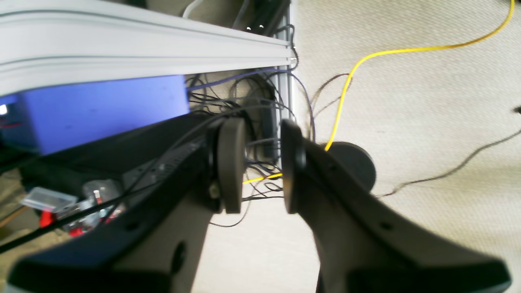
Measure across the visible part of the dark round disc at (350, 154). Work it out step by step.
Real size ≈ 16.4 cm
Edges: (337, 141), (376, 180)
Size in pixels = √((376 - 337)² + (180 - 141)²) = 55 px
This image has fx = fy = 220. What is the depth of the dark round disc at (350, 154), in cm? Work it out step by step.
Distance from the camera = focal length · real size / size in pixels = 220 · 16.4 / 55 = 65.6 cm
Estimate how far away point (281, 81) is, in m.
0.68
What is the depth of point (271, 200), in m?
0.89
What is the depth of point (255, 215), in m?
0.95
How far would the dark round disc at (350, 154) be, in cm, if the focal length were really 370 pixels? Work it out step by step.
Distance from the camera = focal length · real size / size in pixels = 370 · 16.4 / 55 = 110.3 cm
